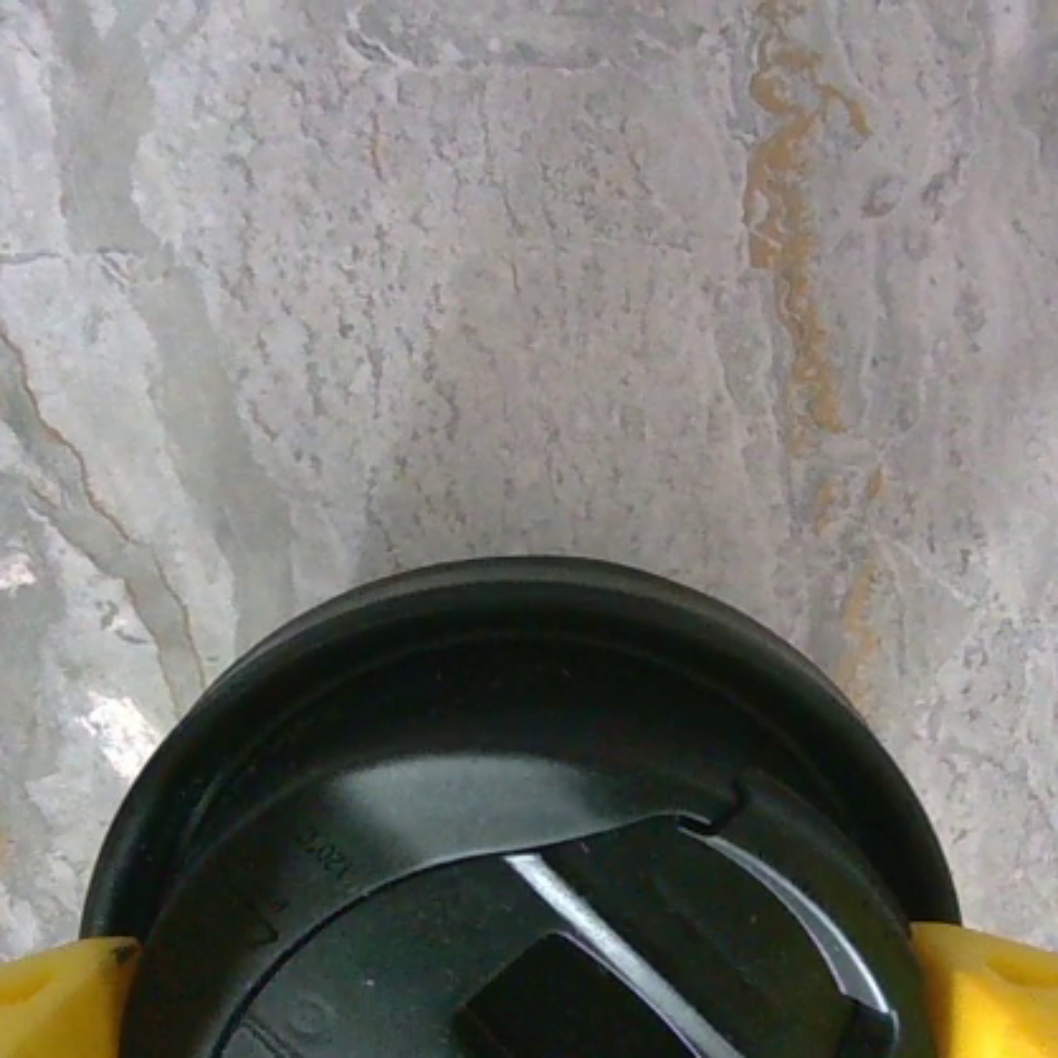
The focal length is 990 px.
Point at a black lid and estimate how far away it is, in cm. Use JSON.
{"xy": [522, 879], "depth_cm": 8.0}
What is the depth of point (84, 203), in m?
0.160
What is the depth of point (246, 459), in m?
0.161
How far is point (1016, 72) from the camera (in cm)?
16.2
